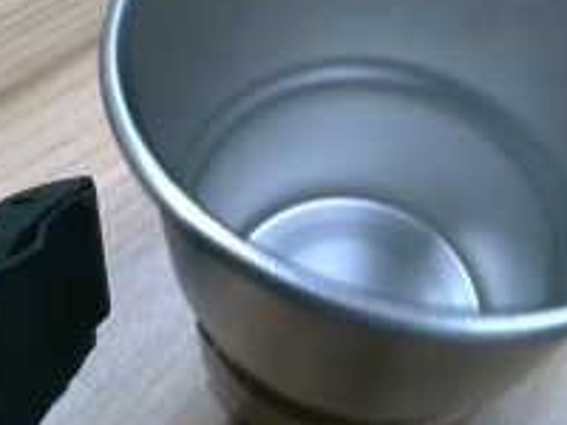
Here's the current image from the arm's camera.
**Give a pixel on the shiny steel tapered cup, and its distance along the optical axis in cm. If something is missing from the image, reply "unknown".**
x=415, y=177, 13.7 centimeters

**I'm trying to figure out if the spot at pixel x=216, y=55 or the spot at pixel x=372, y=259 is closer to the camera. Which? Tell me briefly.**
Looks like the spot at pixel x=216, y=55.

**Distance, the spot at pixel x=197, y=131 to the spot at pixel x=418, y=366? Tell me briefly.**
That's roughly 6.2 centimeters.

